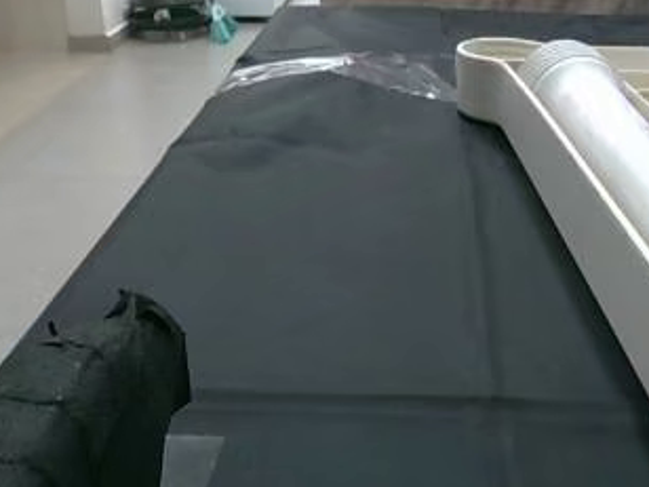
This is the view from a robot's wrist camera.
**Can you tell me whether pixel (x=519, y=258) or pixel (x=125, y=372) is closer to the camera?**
pixel (x=125, y=372)

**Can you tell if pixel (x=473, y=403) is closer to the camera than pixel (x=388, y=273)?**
yes

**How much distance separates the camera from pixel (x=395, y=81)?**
0.514m

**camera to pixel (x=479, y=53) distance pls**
0.472m

